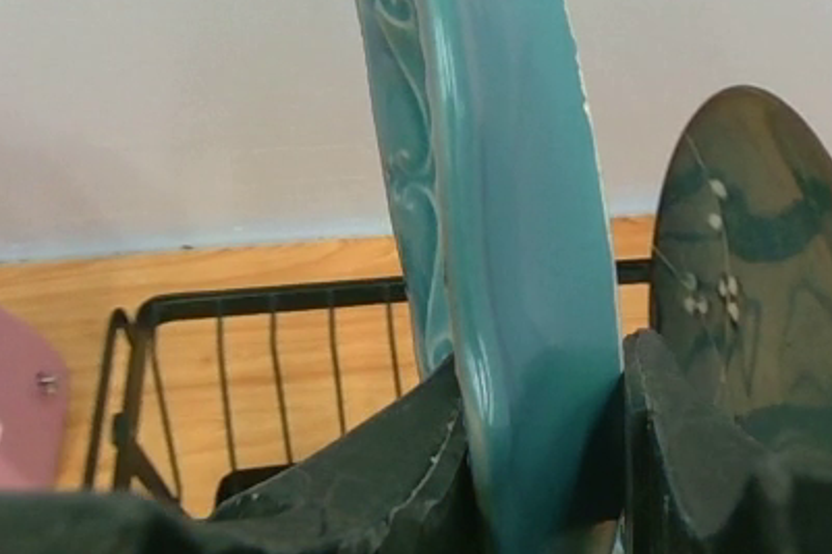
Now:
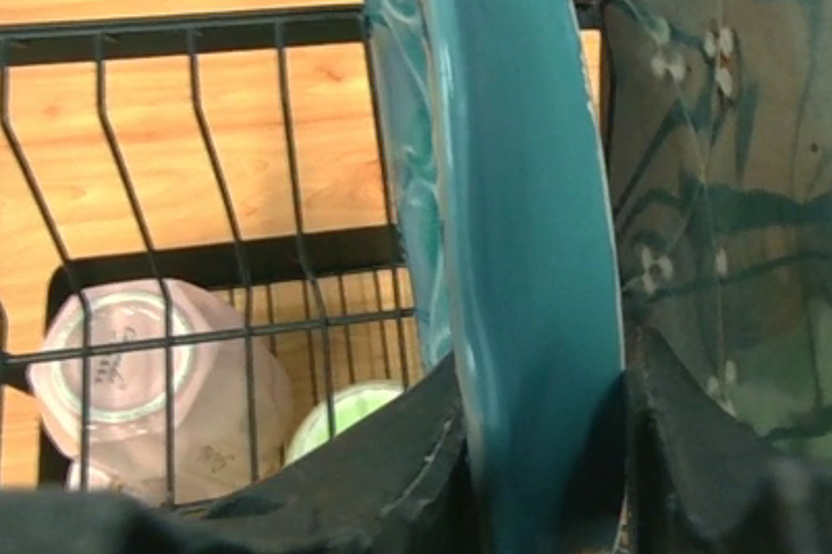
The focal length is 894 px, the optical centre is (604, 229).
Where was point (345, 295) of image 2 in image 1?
hidden
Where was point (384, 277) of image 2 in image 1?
hidden
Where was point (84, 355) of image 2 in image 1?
hidden
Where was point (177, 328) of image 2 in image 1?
hidden
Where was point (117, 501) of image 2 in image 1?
on the gripper
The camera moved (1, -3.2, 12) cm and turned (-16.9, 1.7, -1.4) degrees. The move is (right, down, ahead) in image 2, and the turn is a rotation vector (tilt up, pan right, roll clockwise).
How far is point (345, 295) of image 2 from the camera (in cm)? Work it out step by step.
Match in image 1: hidden, so can't triangulate
Estimated depth ≈ 47.2 cm
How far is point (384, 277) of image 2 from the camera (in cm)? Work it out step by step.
Match in image 1: hidden, so can't triangulate
Estimated depth ≈ 48.1 cm
